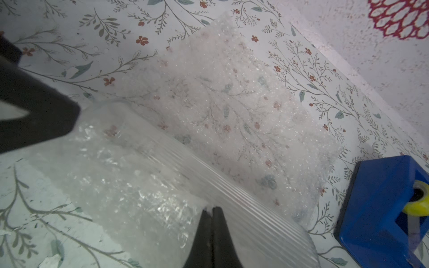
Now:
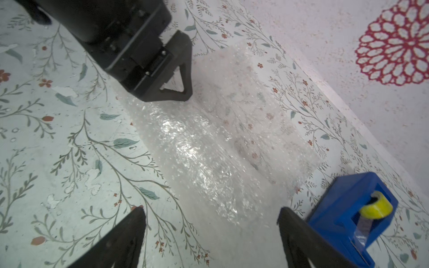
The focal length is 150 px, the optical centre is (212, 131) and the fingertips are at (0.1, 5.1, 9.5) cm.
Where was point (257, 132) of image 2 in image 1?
[266, 130]
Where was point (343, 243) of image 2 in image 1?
[396, 259]
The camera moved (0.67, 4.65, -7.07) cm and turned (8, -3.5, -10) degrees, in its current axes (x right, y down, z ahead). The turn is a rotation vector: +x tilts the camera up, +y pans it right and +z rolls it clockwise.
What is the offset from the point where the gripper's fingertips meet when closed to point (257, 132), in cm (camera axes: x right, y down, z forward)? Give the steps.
In image 1: (266, 130)
Lens distortion: small
Without the rotation = (266, 130) rotated by (-8, 3.5, 10) degrees = (275, 162)
Parallax in y = 162 − 132 = 30 px
Pixels from centre = 162 − 131 = 31 px
Depth = (focal length × move down − pixels from centre × move ahead) ÷ parallax = (150 × 4.65 − 31 × (-7.07)) ÷ 30 = (697.5 − (-219.17)) ÷ 30 = 916.67 ÷ 30 = 30.6 cm
Right of the camera = (x − centre x) × depth ÷ focal length = (257 − 212) × 30.6 ÷ 150 = 9.2 cm
Down from the camera = (y − centre y) × depth ÷ focal length = (132 − 131) × 30.6 ÷ 150 = 0.2 cm
Offset = (right, down, depth) − fingertips = (9.2, 0.2, 30.6) − (0.1, 5.1, 9.5) = (9.1, -4.9, 21.1) cm
Between the fingers? no
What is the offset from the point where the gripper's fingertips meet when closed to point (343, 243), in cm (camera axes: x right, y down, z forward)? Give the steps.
In image 1: (396, 259)
Lens distortion: small
Without the rotation = (396, 259) rotated by (-8, 3.5, 10) degrees = (423, 357)
Parallax in y = 357 − 243 = 114 px
Pixels from centre = 357 − 131 = 226 px
Depth = (focal length × move down − pixels from centre × move ahead) ÷ parallax = (150 × 4.65 − 226 × (-7.07)) ÷ 114 = (697.5 − (-1597.82)) ÷ 114 = 2295.32 ÷ 114 = 20.1 cm
Right of the camera ≈ 17.6 cm
Down from the camera ≈ 14.0 cm
Offset = (right, down, depth) − fingertips = (17.6, 14.0, 20.1) − (0.1, 5.1, 9.5) = (17.5, 8.9, 10.6) cm
Between the fingers? no
